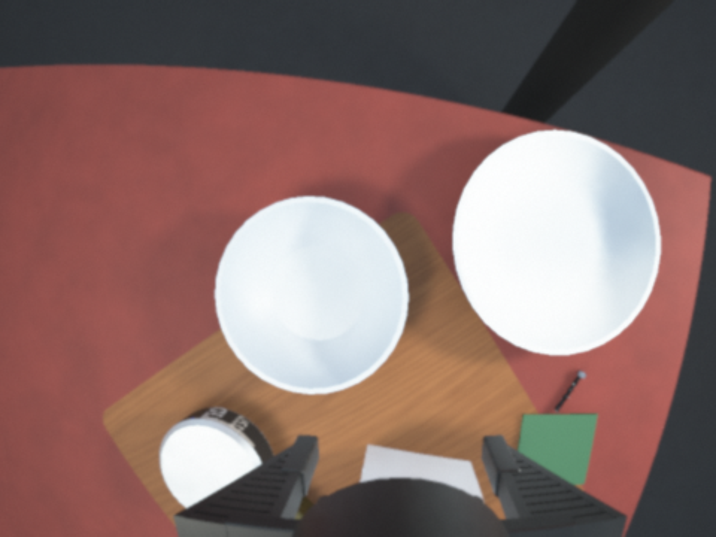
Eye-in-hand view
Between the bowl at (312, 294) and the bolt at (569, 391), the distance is 19.6cm.
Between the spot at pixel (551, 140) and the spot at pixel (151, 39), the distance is 151.3cm.
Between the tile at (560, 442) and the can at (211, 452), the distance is 25.3cm.
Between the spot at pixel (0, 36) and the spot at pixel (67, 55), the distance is 54.4cm.
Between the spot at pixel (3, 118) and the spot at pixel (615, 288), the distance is 56.7cm.
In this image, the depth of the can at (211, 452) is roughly 28.9cm.
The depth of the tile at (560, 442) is 29.7cm.
